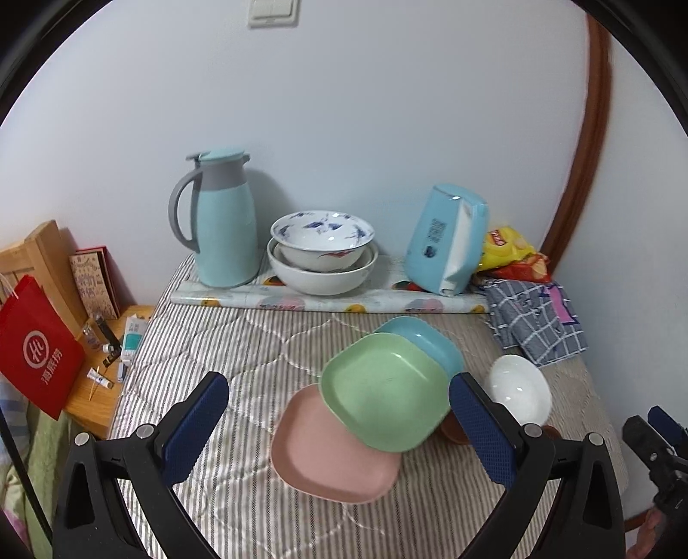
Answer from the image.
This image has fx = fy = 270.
Checking the spot at <531, 253> against the spot at <308, 104>, the one with less depth is the spot at <308, 104>.
The scene depth at the spot at <307, 222> is fifty-two centimetres.
In this image, the spot at <441, 119> is behind the spot at <381, 507> by roughly nineteen centimetres.
